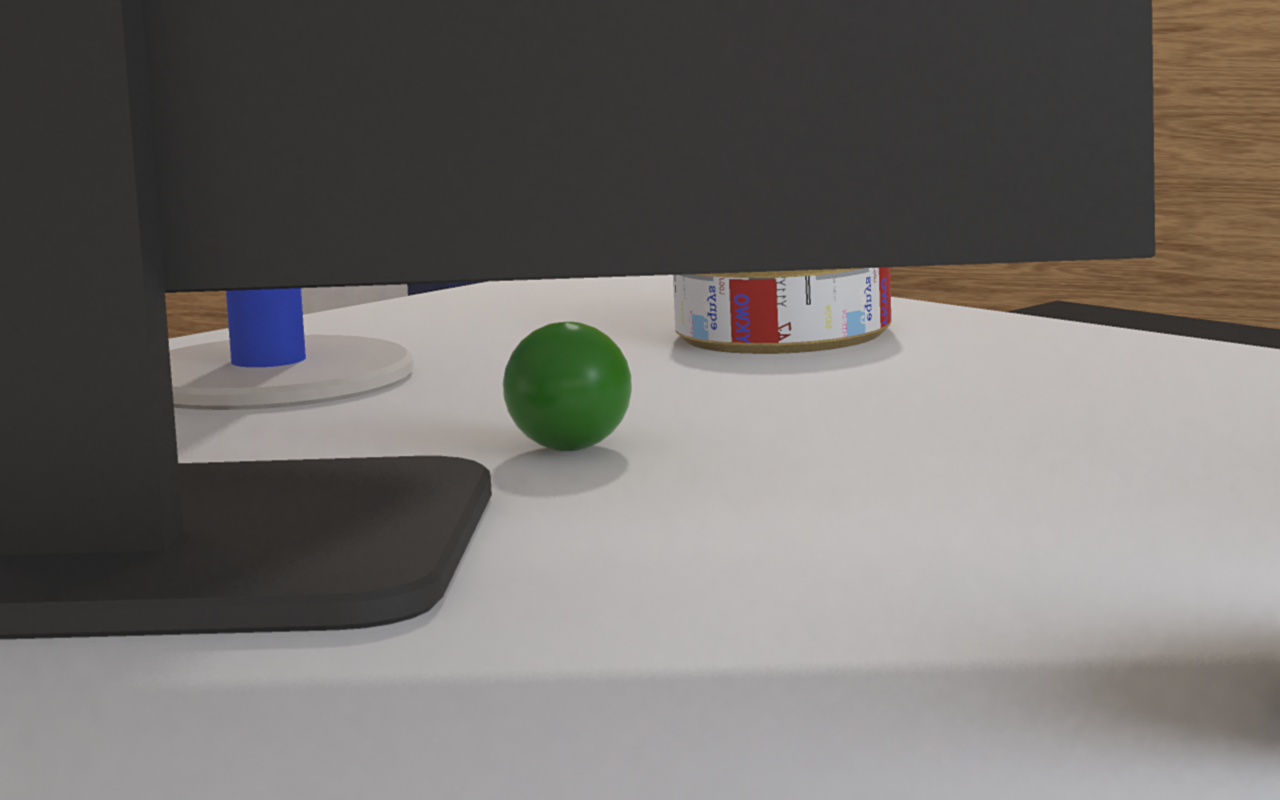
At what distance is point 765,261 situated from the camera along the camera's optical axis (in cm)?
86.3

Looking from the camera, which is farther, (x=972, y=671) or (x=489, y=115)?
(x=489, y=115)

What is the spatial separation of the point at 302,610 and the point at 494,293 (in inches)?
21.07

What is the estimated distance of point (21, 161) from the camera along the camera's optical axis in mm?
843

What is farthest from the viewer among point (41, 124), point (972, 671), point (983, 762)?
point (41, 124)

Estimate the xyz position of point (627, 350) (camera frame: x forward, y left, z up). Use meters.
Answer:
(1.185, 0.005, 0.019)

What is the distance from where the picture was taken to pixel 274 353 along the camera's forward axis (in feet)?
3.75

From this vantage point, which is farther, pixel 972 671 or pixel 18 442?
pixel 18 442

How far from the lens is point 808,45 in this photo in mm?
849

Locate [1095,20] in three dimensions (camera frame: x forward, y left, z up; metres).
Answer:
(0.843, -0.126, 0.105)

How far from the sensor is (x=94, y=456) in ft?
2.82

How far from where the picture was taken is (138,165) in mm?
847

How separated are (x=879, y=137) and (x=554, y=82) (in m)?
0.09

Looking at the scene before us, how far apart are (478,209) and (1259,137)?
2.96 meters

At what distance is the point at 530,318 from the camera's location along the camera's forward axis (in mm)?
1266

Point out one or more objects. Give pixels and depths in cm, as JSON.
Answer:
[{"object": "can", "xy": [782, 309], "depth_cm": 115.6}]

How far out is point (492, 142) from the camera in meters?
0.86

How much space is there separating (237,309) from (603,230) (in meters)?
0.31
